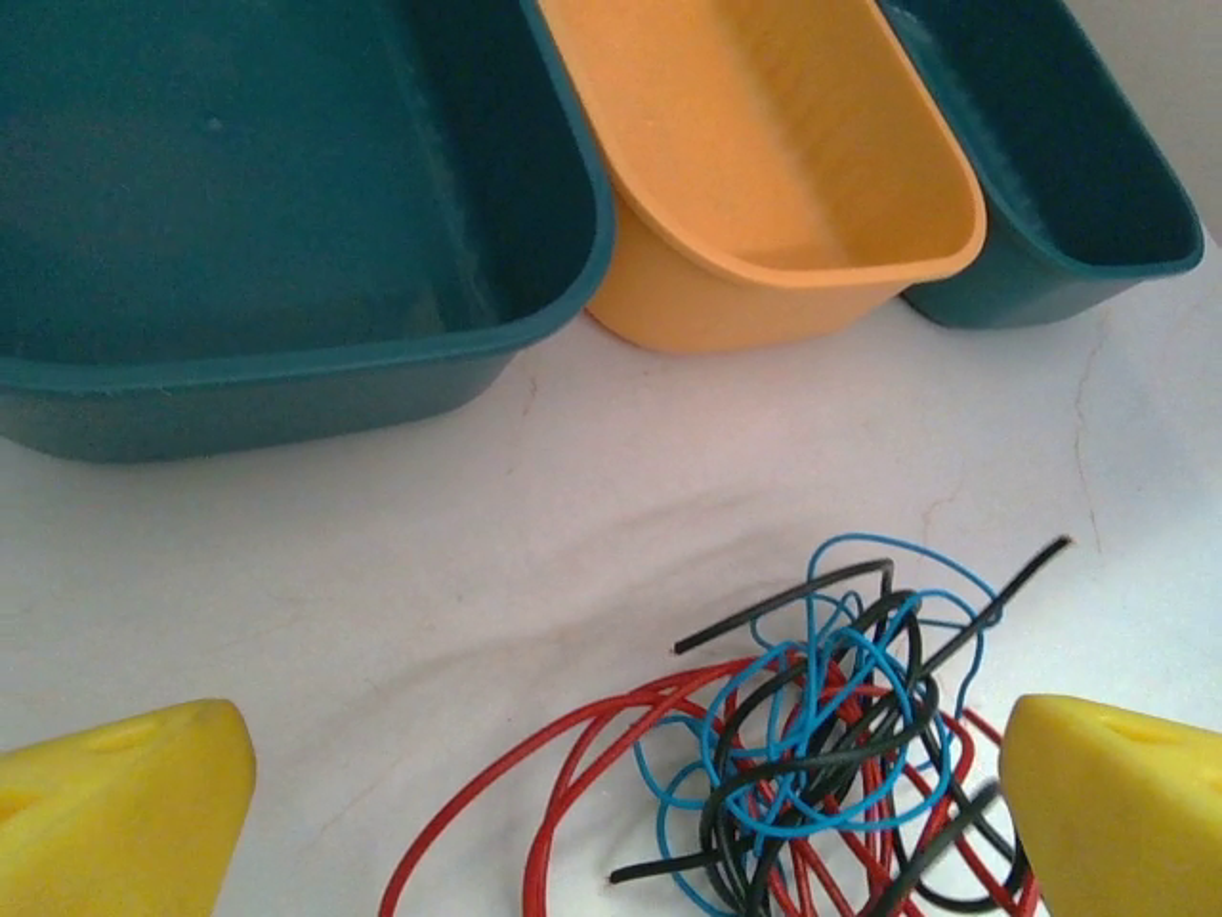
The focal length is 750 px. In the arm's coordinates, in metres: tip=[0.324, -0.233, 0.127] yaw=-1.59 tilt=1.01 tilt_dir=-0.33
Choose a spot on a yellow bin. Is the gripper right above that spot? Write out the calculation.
Yellow bin: at (795, 182)
Spot straight below the gripper: (430, 794)
Error right in the picture ≈ 0.132 m
Error up in the picture ≈ 0.251 m
Picture right, in the arm's axes = (cos(yaw), sin(yaw)) = (cos(-1.59), sin(-1.59)) = (-0.019, -1.000)
Picture up, in the arm's axes = (-sin(yaw), cos(yaw)) = (1.000, -0.019)
Move = error right × picture right + error up × picture up = 0.132 × (-0.019, -1.000) + 0.251 × (1.000, -0.019) = (0.248, -0.137) m
New position = tip + move = (0.324, -0.233) + (0.248, -0.137) = (0.572, -0.370) m
Length of the move = √(0.248² + (-0.137)²) = 0.283 m
Lined up (within 0.02 m)? 0.283 ≥ 0.02, so no
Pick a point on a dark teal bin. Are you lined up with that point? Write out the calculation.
Dark teal bin: at (291, 220)
Spot straight below the gripper: (430, 794)
Error right in the picture ≈ -0.061 m
Error up in the picture ≈ 0.156 m
Picture right, in the arm's axes = (cos(yaw), sin(yaw)) = (cos(-1.59), sin(-1.59)) = (-0.019, -1.000)
Picture up, in the arm's axes = (-sin(yaw), cos(yaw)) = (1.000, -0.019)
Move = error right × picture right + error up × picture up = -0.061 × (-0.019, -1.000) + 0.156 × (1.000, -0.019) = (0.157, 0.058) m
New position = tip + move = (0.324, -0.233) + (0.157, 0.058) = (0.481, -0.175) m
Length of the move = √(0.157² + 0.058²) = 0.167 m
Lined up (within 0.02 m)? 0.167 ≥ 0.02, so no
